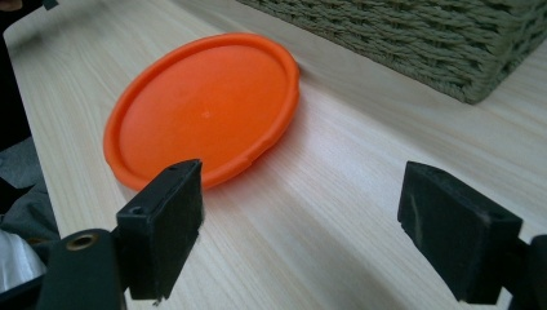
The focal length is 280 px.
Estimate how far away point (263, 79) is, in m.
0.21
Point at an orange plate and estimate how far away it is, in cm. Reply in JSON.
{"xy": [205, 107], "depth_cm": 21.8}
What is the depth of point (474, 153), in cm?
15.1
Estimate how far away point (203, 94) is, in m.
0.23
